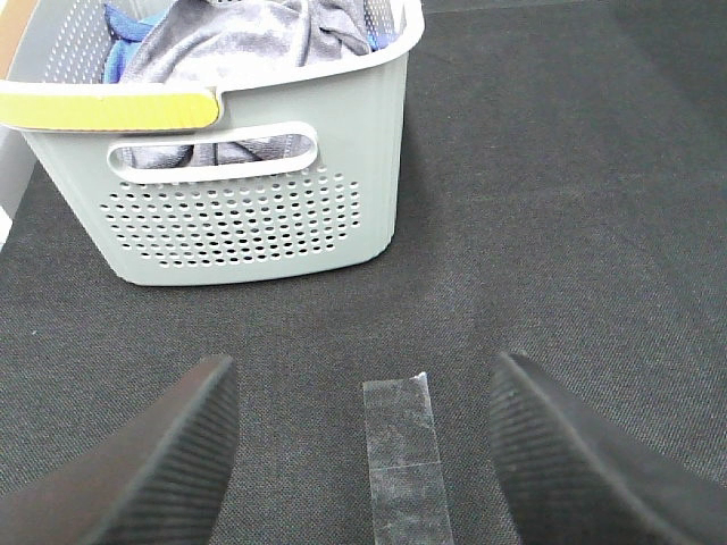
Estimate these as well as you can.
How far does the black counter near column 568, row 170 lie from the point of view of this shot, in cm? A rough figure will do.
51
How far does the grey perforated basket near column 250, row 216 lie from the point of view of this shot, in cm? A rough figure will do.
37
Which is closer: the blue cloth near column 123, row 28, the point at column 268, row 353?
point at column 268, row 353
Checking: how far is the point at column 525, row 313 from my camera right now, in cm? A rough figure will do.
41
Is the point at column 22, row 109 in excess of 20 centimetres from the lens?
yes
